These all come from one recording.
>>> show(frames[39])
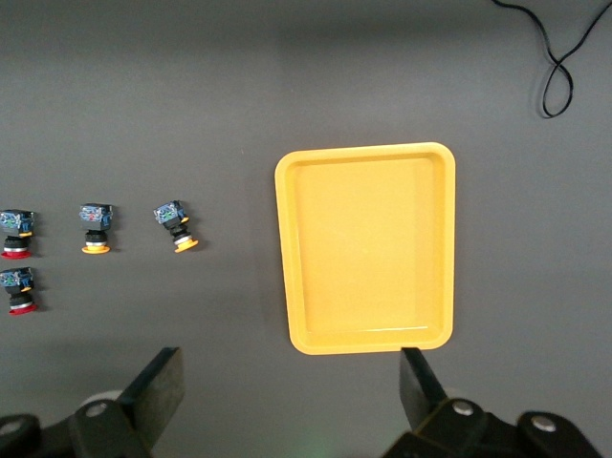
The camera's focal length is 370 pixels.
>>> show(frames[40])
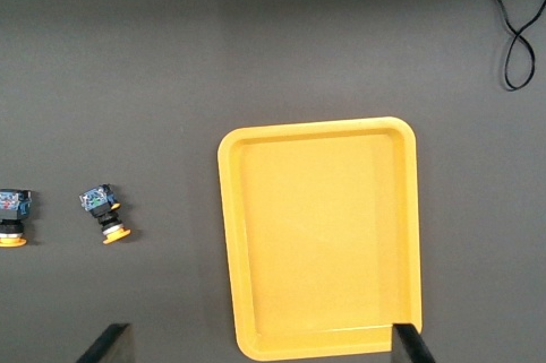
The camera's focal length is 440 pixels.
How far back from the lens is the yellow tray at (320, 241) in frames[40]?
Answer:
63.2 cm
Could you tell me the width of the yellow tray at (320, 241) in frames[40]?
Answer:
26.8 cm
